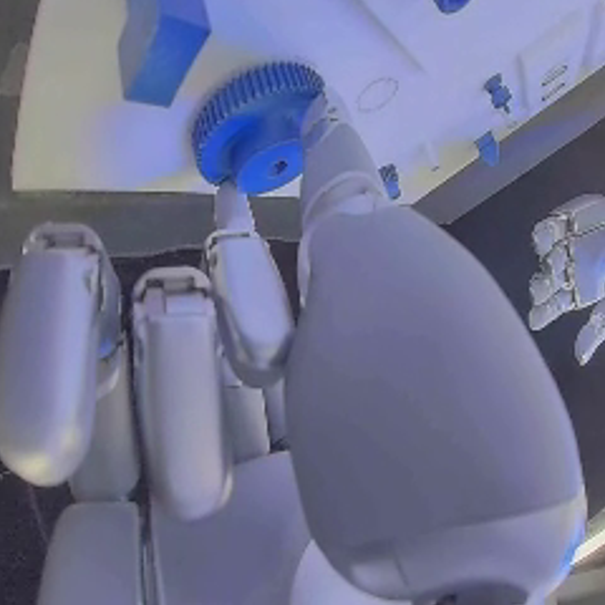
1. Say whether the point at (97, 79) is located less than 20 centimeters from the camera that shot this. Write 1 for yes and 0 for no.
1
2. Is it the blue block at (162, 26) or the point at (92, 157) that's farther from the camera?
When the blue block at (162, 26) and the point at (92, 157) are compared by camera distance, the farther is the point at (92, 157).
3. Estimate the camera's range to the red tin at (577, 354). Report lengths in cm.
This image doesn't seem to have a red tin in it.
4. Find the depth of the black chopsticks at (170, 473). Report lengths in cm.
I'd need a view that shows the black chopsticks, and this one doesn't.
